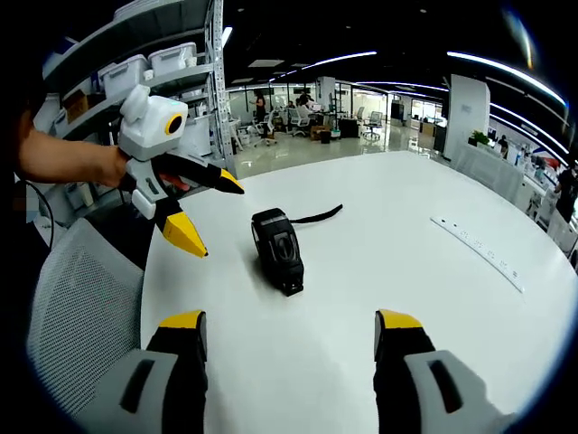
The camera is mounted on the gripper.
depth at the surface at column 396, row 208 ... 38.7 centimetres
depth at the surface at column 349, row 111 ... 495.5 centimetres
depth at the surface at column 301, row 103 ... 462.2 centimetres
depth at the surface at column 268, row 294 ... 23.7 centimetres
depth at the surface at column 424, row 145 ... 393.9 centimetres
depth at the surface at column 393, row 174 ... 55.6 centimetres
